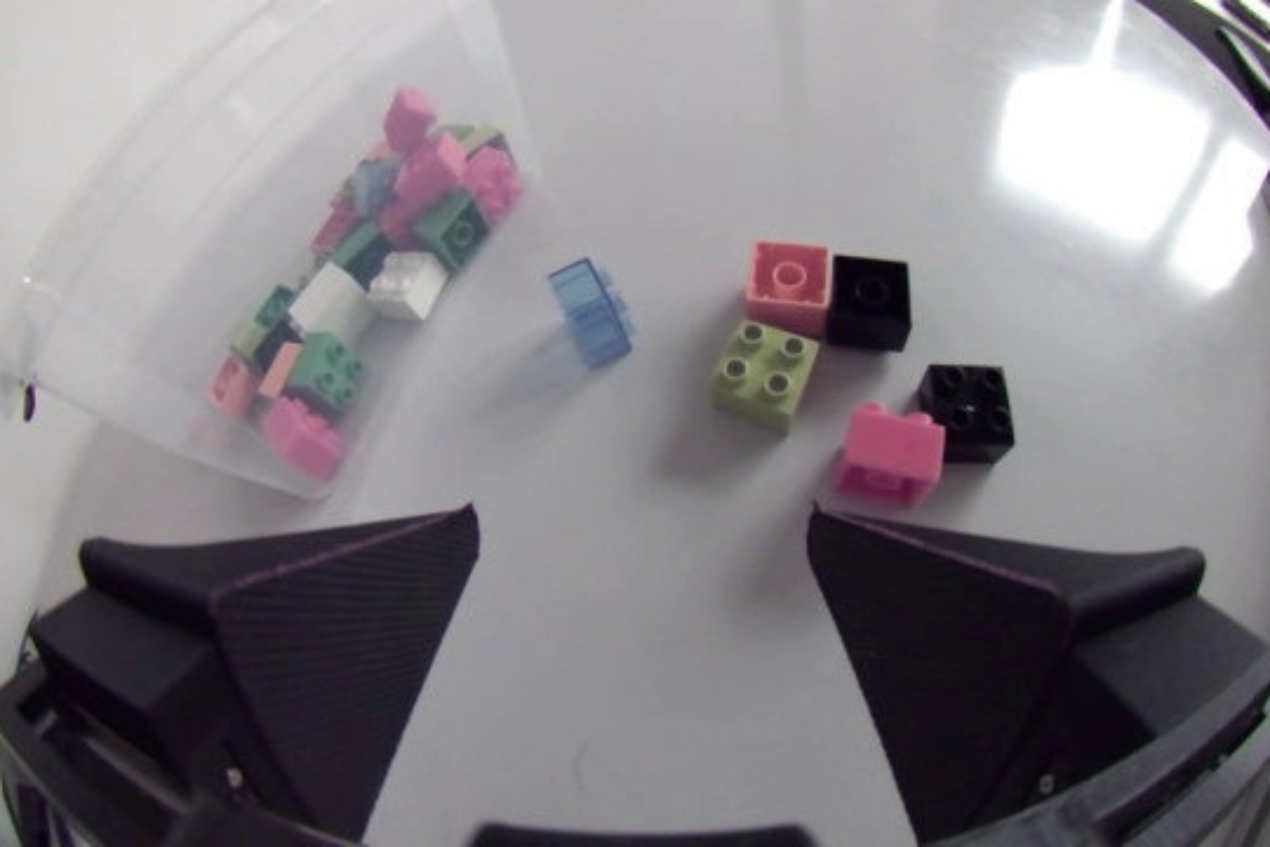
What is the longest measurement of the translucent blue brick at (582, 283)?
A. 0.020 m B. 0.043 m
B
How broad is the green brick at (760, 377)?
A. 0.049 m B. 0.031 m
B
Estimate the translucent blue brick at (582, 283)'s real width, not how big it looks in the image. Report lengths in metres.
0.024 m
